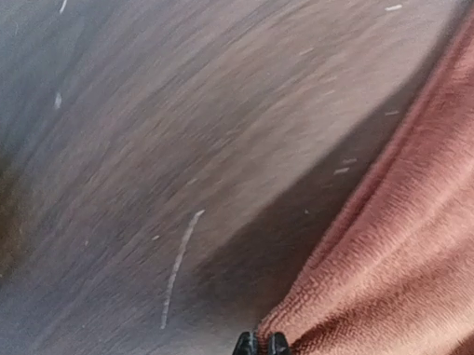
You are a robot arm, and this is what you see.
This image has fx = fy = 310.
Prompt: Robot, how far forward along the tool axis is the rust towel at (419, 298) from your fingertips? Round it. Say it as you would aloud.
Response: two centimetres

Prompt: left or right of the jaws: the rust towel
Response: right

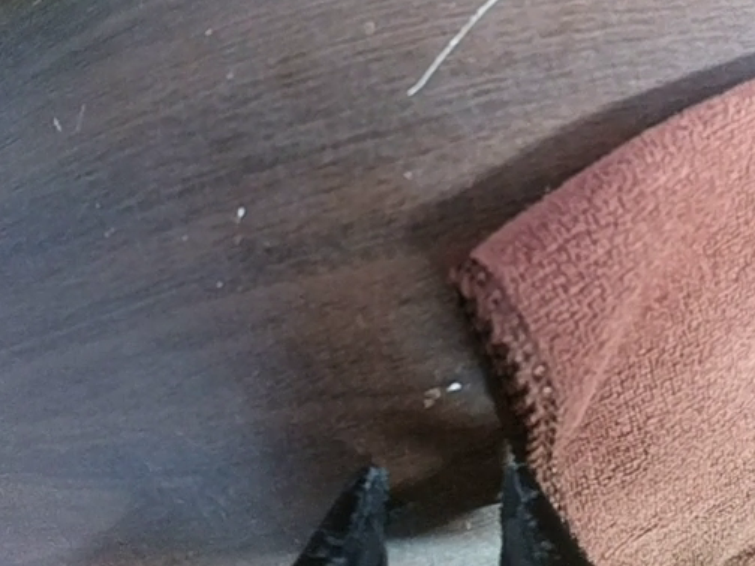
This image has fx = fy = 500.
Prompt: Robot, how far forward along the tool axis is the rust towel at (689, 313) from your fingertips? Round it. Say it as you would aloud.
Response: two centimetres

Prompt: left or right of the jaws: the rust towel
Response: right

